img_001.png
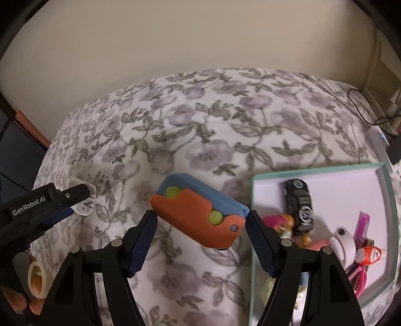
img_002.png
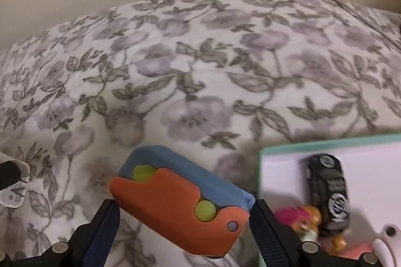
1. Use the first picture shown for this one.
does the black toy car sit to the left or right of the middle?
Right
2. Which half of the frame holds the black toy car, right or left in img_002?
Right
